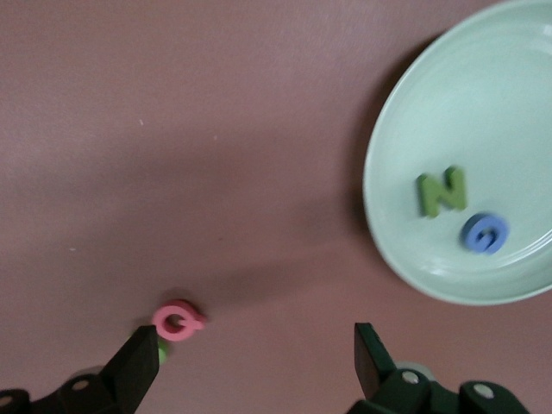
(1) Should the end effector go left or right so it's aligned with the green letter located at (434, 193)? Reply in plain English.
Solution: With respect to the fingers, the green letter located at (434, 193) is located on the right.
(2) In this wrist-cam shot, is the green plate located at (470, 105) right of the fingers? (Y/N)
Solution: Y
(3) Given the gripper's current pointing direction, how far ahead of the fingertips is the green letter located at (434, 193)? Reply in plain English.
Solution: Counting only the direction the gripper points, the green letter located at (434, 193) is ahead of the jaw tips by 3.0 in.
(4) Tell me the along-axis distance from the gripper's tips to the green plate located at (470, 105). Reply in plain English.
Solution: The forward offset of the green plate located at (470, 105) from the gripper's fingertips along the gripper's axis is 2.8 in.
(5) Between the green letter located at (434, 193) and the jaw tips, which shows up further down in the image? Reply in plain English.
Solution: The jaw tips are further down in the image.
